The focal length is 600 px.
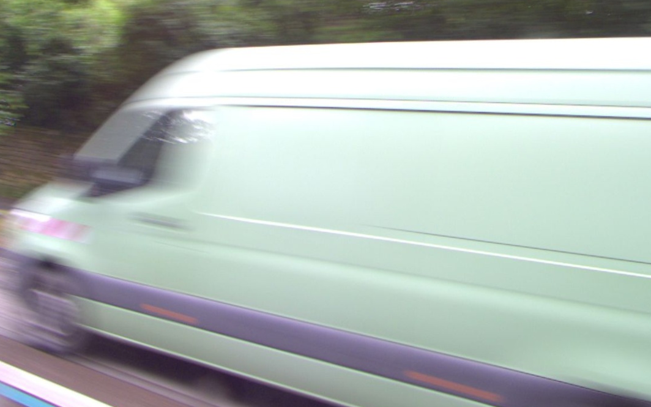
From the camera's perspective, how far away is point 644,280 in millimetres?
2985

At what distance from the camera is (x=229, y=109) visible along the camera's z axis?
14.2 ft

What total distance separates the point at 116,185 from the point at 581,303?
11.6ft

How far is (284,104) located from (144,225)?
141cm

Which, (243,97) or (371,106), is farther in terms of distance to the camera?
(243,97)

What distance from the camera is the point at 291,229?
3.93 metres

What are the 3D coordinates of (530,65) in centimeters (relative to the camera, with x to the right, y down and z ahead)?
(117, -76, 344)

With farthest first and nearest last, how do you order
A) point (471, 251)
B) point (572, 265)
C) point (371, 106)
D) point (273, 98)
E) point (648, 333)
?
point (273, 98)
point (371, 106)
point (471, 251)
point (572, 265)
point (648, 333)

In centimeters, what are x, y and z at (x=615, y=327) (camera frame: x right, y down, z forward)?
(144, 59, 300)

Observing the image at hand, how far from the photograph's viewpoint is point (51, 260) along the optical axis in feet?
17.3

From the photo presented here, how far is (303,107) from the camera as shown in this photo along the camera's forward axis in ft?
13.3

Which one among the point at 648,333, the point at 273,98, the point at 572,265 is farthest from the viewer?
the point at 273,98

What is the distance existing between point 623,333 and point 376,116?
183cm

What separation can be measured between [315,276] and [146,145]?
5.96ft

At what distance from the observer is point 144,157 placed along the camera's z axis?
464 centimetres

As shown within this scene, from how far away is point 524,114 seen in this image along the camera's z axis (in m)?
3.39

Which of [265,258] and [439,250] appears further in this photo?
[265,258]

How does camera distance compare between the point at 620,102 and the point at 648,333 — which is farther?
the point at 620,102

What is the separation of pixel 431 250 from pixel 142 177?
2.52 m

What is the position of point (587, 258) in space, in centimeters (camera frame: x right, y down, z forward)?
(135, 27, 311)

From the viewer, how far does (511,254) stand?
10.7 ft

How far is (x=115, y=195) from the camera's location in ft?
16.1

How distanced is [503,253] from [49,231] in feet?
12.0
